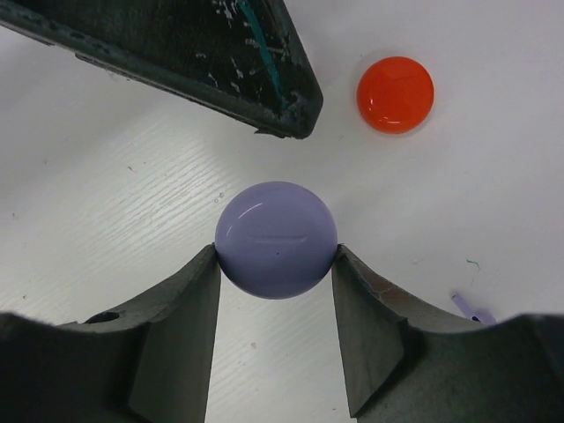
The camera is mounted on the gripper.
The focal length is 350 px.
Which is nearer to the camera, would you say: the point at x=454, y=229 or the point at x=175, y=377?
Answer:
the point at x=175, y=377
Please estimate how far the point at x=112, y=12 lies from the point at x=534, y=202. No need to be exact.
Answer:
roughly 26 centimeters
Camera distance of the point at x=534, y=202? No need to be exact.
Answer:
roughly 23 centimeters
